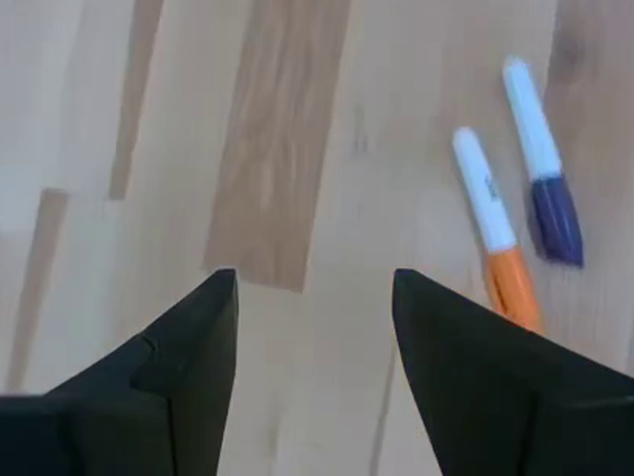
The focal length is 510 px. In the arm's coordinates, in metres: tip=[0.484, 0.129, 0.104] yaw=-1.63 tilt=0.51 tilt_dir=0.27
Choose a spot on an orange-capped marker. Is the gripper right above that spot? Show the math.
Orange-capped marker: pixel (493, 225)
Where the gripper would land: (337, 274)
Gap right in the image: about 0.062 m
Gap up in the image: about 0.020 m
Image right, in the arm's axes = (cos(yaw), sin(yaw)) = (cos(-1.63), sin(-1.63)) = (-0.059, -0.998)
Image up, in the arm's axes = (-sin(yaw), cos(yaw)) = (0.998, -0.059)
Move = gap right * image right + gap up * image up = 0.062 * (-0.059, -0.998) + 0.020 * (0.998, -0.059) = (0.016, -0.063) m
Goal = tip + move = (0.484, 0.129) + (0.016, -0.063) = (0.500, 0.066) m
Length of the move = sqrt(0.016^2 + (-0.063)^2) = 0.065 m
Lined up (within 0.02 m)? 0.065 >= 0.02, so no
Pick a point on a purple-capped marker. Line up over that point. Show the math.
Purple-capped marker: pixel (540, 162)
Where the gripper would land: (337, 274)
Gap right in the image: about 0.081 m
Gap up in the image: about 0.045 m
Image right, in the arm's axes = (cos(yaw), sin(yaw)) = (cos(-1.63), sin(-1.63)) = (-0.059, -0.998)
Image up, in the arm's axes = (-sin(yaw), cos(yaw)) = (0.998, -0.059)
Move = gap right * image right + gap up * image up = 0.081 * (-0.059, -0.998) + 0.045 * (0.998, -0.059) = (0.040, -0.083) m
Goal = tip + move = (0.484, 0.129) + (0.040, -0.083) = (0.524, 0.046) m
Length of the move = sqrt(0.040^2 + (-0.083)^2) = 0.092 m
Already lined up (within 0.02 m)? 0.092 >= 0.02, so no
